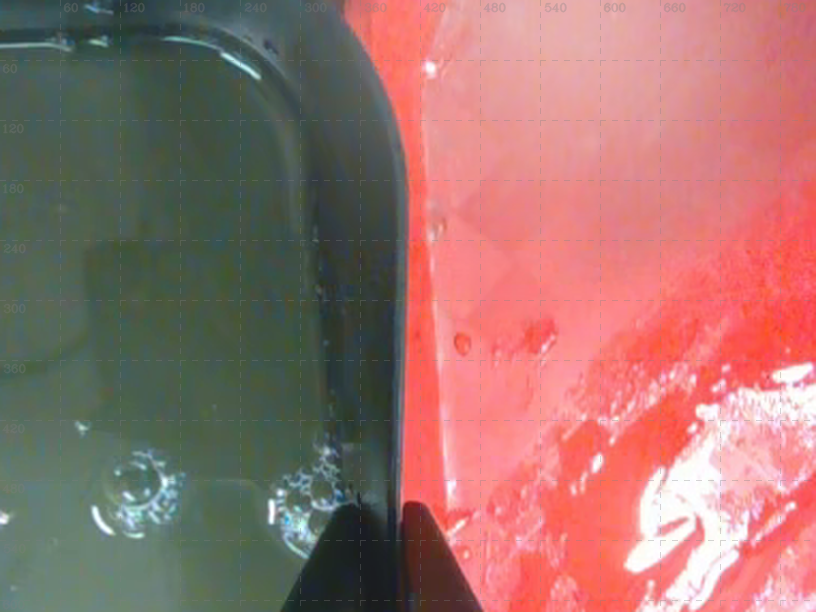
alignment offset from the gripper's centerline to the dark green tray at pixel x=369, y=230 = 2 mm left, 36 mm up
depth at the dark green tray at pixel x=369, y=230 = 101 mm
